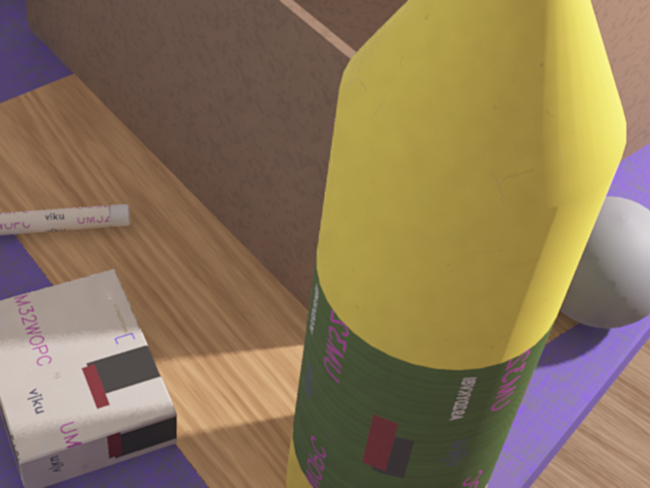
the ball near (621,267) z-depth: 549 mm
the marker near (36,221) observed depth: 594 mm
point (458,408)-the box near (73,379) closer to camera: point (458,408)
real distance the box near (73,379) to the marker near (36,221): 116 mm
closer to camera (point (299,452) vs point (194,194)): point (299,452)
